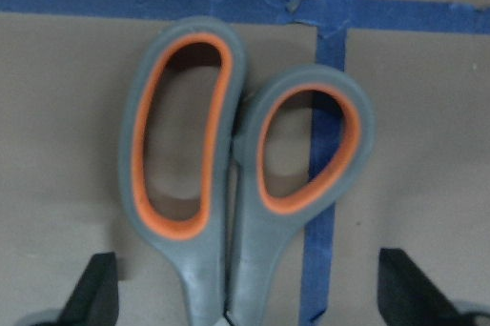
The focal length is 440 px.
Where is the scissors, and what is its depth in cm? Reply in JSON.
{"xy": [221, 305], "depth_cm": 14.5}
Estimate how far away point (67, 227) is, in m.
0.15
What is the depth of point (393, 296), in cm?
13.3
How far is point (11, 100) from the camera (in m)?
0.14
